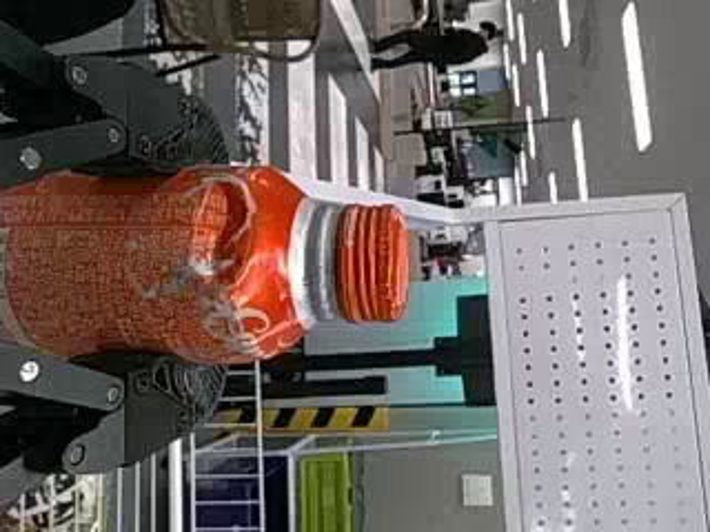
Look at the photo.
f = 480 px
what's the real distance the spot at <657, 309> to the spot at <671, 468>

Approximately 0.146 m.

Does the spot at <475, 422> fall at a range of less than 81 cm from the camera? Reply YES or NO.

NO.

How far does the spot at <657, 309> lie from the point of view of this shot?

Approximately 0.423 m.

